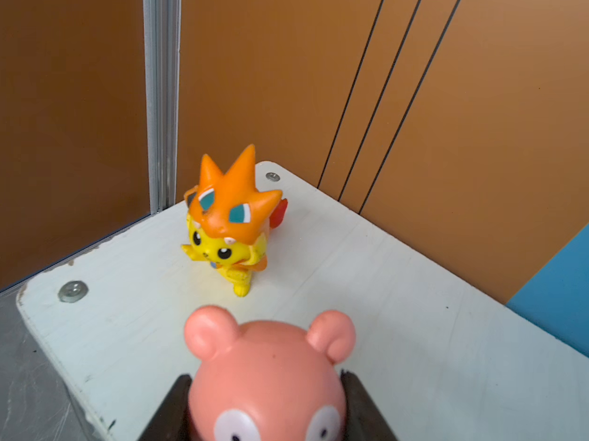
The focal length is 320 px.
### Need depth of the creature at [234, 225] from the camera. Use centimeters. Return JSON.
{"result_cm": 12.8}

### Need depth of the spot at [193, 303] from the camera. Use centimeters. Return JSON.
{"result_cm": 15.7}

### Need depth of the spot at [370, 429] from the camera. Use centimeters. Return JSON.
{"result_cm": 7.4}

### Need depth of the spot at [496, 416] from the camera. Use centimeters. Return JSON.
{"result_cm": 16.1}

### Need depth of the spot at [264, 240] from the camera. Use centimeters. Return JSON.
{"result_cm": 14.4}

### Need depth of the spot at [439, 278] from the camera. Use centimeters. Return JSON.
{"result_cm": 22.4}

